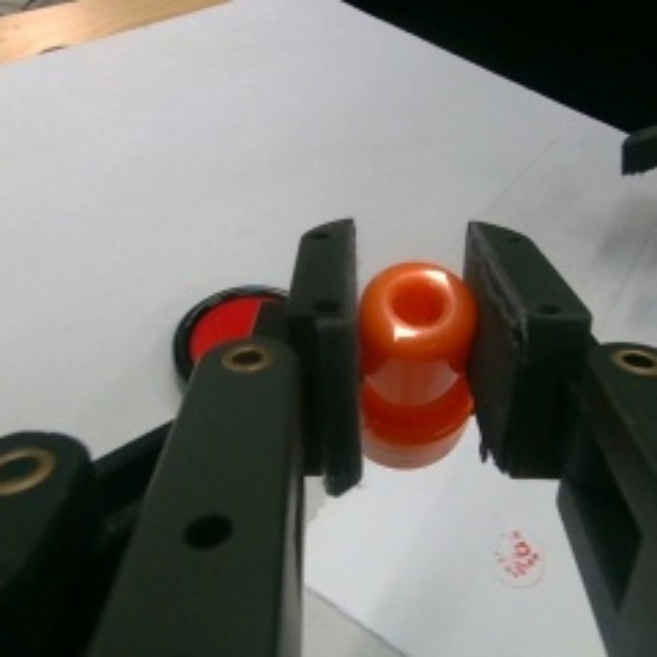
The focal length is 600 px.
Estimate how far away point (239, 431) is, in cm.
6.4
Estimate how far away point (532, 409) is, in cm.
8.6
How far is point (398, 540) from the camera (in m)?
0.212
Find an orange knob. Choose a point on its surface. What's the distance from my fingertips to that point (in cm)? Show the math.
Where the fingertips would meet: pixel (396, 302), depth ≈ 10.8 cm
Orange knob: pixel (414, 313), depth ≈ 10.4 cm
Ahead = object depth - fingertip depth = 10.4 - 10.8 = -0.4 cm
Right of the fingertips ≈ 0.3 cm
Down from the fingertips ≈ 0.2 cm
Total distance = sqrt(ahead^2 + right^2 + down^2) = sqrt((-0.4)^2 + 0.3^2 + 0.2^2) = 0.5 cm
